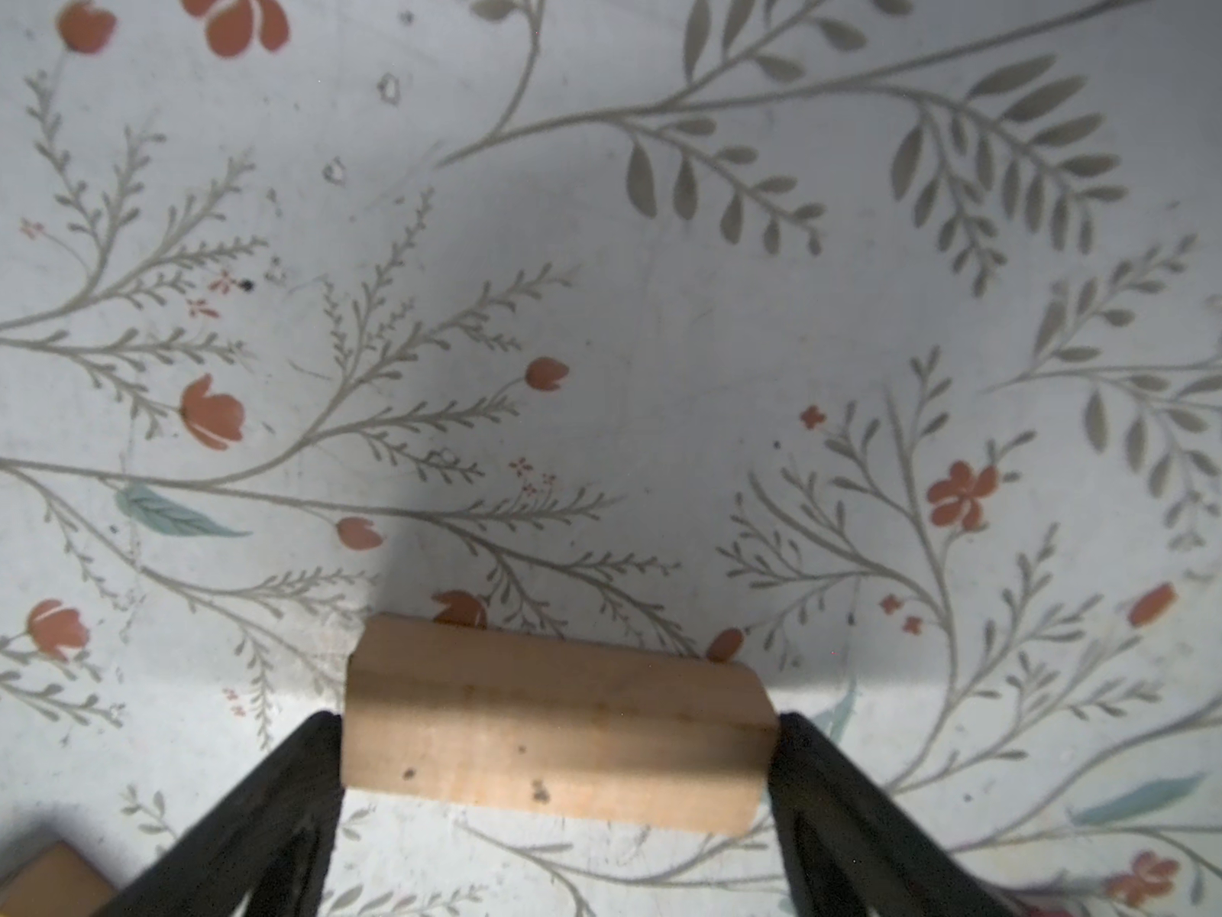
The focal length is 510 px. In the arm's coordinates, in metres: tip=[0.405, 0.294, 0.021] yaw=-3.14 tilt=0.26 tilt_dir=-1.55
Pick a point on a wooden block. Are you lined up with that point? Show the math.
Wooden block: at (525, 689)
Going straight down, the gripper lands at: (553, 740)
Gap right in the image ≈ -0.004 m
Gap up in the image ≈ 0.011 m
Image right, in the arm's axes = (cos(yaw), sin(yaw)) = (cos(-3.14), sin(-3.14)) = (-1.000, -0.002)
Image up, in the arm's axes = (-sin(yaw), cos(yaw)) = (0.002, -1.000)
Move = gap right * image right + gap up * image up = -0.004 * (-1.000, -0.002) + 0.011 * (0.002, -1.000) = (0.004, -0.011) m
Target = tip + move = (0.405, 0.294) + (0.004, -0.011) = (0.409, 0.283) m
Distance to move = sqrt(0.004^2 + (-0.011)^2) = 0.012 m
Lined up (within 0.02 m)? 0.012 < 0.02, so yes
